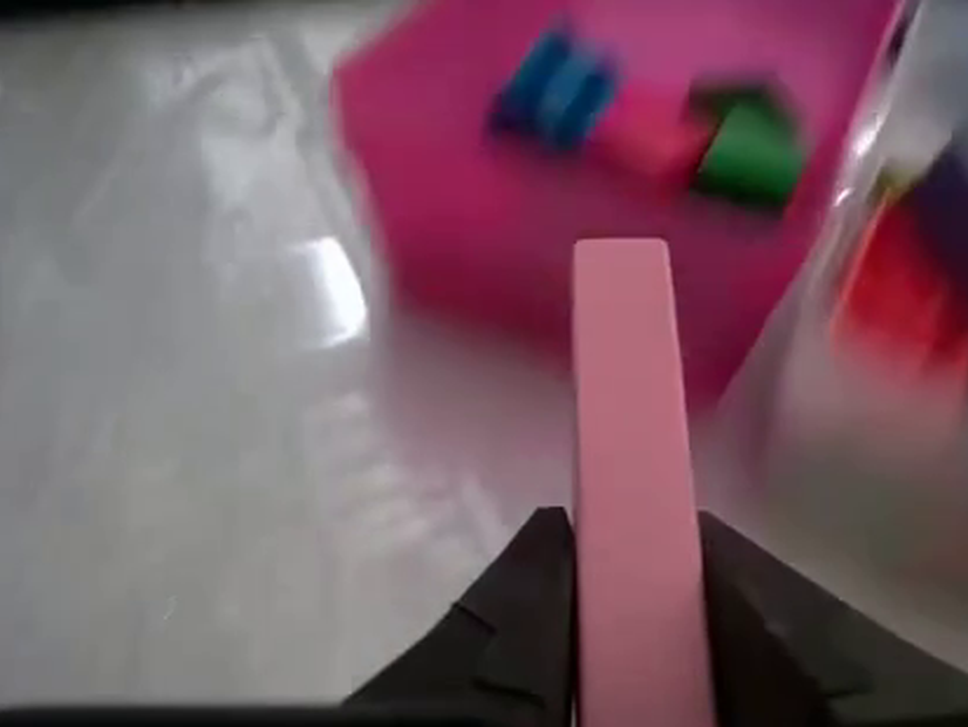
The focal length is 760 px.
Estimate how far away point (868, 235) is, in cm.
18.9
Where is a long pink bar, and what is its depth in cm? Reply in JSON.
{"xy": [626, 517], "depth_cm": 9.0}
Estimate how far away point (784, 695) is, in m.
0.065
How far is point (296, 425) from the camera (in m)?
0.205
